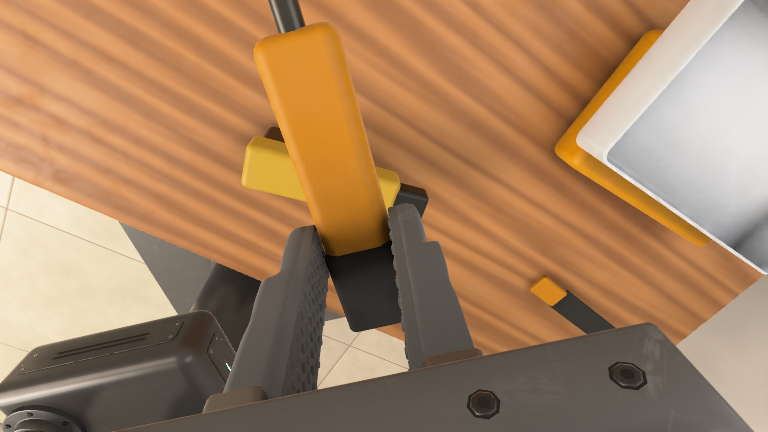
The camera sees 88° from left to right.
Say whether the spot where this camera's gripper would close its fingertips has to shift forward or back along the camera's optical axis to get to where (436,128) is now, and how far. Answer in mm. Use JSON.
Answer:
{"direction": "forward", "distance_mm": 289}

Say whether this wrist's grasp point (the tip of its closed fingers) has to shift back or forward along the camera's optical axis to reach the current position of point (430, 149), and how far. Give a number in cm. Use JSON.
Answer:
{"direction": "forward", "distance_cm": 30.0}

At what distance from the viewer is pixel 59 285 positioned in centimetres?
137.1

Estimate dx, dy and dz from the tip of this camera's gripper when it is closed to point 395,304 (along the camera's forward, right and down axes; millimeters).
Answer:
(5, 15, 27)

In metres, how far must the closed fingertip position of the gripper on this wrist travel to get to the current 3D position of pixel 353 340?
1.49

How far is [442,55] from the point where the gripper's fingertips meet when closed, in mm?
313

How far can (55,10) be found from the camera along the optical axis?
37.0 cm

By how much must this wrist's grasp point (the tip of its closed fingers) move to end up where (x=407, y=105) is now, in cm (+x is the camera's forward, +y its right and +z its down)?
(27.5, 3.5, -12.6)

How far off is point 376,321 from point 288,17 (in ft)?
0.37

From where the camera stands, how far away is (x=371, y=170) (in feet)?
0.44

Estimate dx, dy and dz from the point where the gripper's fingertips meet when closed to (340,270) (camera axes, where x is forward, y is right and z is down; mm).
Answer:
(-5, -6, 12)

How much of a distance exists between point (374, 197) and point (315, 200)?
0.02m

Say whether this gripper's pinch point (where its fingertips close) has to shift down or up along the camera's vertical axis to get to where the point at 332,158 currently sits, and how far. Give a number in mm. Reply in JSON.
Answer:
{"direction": "up", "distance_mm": 27}

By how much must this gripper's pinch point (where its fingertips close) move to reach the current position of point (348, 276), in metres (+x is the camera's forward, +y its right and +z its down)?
(-0.003, -0.003, 0.015)

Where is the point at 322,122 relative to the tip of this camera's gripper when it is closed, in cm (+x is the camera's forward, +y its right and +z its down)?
(-3.0, -0.9, -3.7)

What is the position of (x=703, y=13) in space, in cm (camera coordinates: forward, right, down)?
(32.2, 25.6, -16.2)

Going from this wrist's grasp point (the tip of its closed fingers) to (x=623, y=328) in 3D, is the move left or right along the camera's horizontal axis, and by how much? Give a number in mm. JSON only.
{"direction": "right", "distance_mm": 48}

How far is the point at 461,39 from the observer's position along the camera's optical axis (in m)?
0.40

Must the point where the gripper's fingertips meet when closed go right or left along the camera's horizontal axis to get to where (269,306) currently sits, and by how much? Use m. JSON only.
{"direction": "left", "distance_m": 0.022}
